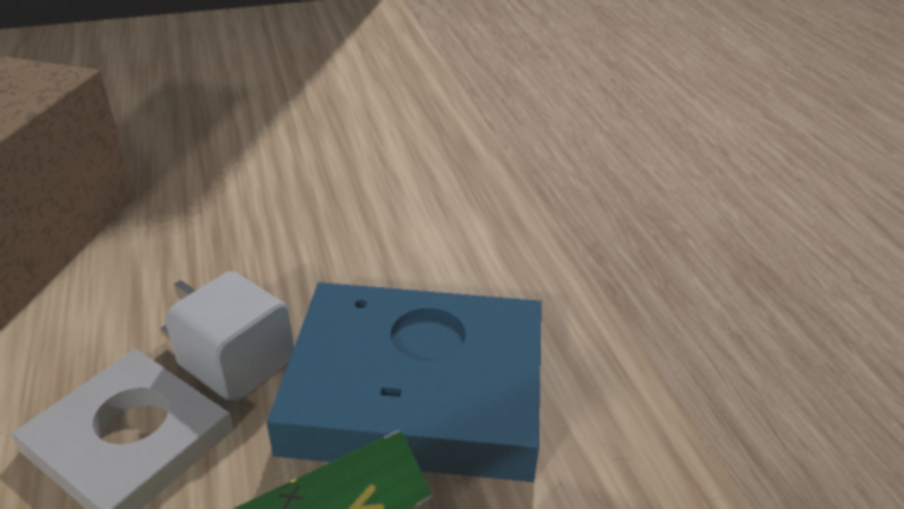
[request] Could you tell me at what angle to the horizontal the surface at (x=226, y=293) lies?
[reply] around 0 deg
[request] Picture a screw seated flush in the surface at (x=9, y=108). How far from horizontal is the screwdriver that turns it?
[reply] around 90 deg
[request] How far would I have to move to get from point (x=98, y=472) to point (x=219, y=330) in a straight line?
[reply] around 3 in
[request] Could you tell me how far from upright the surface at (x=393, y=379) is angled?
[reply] around 90 deg
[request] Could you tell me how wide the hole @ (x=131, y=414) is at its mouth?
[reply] around 1 in
